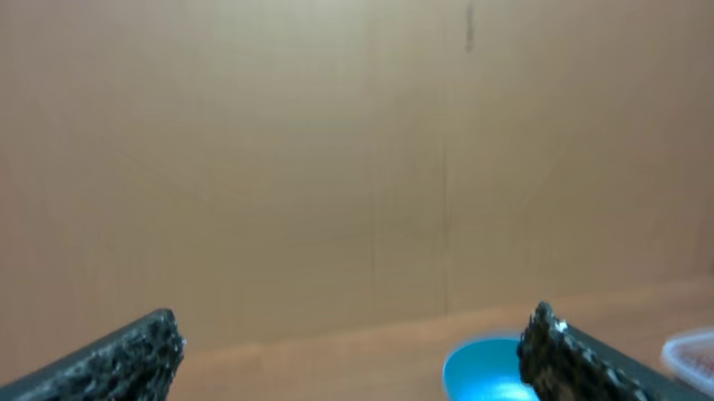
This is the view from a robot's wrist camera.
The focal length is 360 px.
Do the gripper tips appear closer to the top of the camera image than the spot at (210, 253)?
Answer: No.
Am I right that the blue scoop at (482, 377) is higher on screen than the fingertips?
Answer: No.
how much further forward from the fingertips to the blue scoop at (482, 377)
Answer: Approx. 23.8 cm.
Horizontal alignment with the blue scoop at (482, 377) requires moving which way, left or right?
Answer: Right.
